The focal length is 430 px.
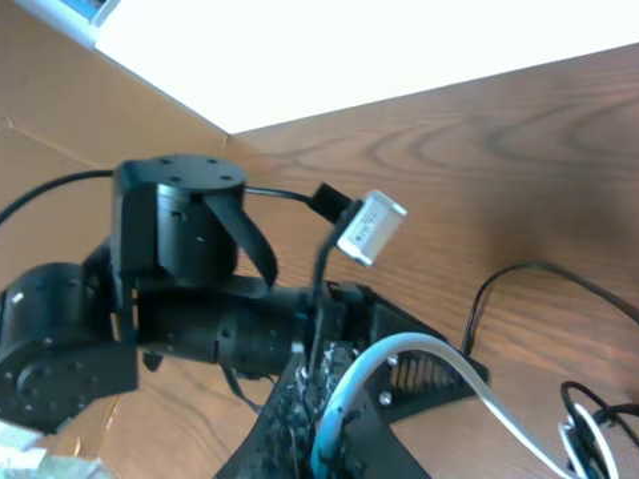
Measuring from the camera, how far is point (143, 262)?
0.227m

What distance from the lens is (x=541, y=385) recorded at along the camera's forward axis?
1.302 feet

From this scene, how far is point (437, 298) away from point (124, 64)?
2.718 feet

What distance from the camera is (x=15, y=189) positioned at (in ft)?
2.647

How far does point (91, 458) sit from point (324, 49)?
97.2cm

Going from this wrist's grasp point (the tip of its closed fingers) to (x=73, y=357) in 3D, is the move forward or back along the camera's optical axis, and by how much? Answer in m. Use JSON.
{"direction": "forward", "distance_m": 0.112}

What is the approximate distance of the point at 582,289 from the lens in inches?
15.91

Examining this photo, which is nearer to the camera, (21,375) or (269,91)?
(21,375)

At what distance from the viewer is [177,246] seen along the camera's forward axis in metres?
0.225

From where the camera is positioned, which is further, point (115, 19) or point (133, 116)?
point (133, 116)

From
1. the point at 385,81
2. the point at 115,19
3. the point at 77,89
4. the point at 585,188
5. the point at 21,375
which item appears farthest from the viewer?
the point at 77,89

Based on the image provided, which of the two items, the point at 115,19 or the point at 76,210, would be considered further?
the point at 76,210

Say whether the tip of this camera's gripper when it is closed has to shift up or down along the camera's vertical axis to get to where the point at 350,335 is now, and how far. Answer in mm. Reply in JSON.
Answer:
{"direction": "down", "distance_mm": 20}

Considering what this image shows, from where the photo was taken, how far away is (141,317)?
9.65 inches

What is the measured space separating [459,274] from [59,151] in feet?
2.625

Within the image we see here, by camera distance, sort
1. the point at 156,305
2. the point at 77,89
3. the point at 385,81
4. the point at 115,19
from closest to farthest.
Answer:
the point at 156,305
the point at 385,81
the point at 115,19
the point at 77,89

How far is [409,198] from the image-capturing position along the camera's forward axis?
0.593 meters

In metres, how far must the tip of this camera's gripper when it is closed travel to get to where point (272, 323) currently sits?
0.161

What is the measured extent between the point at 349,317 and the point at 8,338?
0.175 metres

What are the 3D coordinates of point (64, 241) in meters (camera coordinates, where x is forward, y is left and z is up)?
(0.869, 0.523, -0.004)

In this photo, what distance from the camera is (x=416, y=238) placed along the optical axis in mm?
560

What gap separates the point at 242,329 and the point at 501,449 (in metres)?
0.294

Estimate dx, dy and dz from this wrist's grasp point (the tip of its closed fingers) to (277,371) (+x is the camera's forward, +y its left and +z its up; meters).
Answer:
(0.163, 0.022, -0.045)

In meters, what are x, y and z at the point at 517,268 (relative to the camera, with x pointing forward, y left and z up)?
(0.453, -0.206, -0.030)

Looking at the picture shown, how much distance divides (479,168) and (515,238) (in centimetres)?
10.9

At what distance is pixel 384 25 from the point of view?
0.558m

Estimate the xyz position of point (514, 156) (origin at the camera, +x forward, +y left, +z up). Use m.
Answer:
(0.507, -0.227, 0.097)
